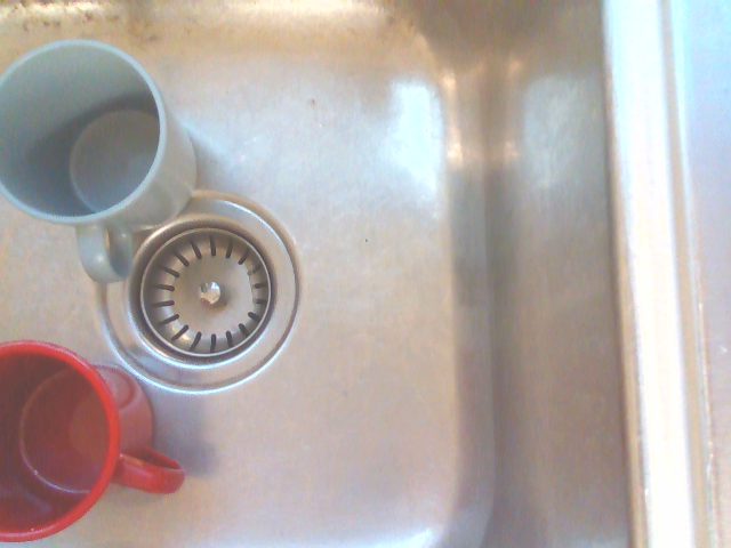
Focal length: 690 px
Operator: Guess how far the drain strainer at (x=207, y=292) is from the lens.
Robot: About 40.6 cm.
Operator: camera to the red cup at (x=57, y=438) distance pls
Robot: About 38.3 cm.
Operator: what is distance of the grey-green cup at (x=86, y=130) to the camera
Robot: About 39.2 cm.
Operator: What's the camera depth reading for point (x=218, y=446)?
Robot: About 39.9 cm.
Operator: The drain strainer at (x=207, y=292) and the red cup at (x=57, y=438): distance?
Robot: About 11.2 cm.
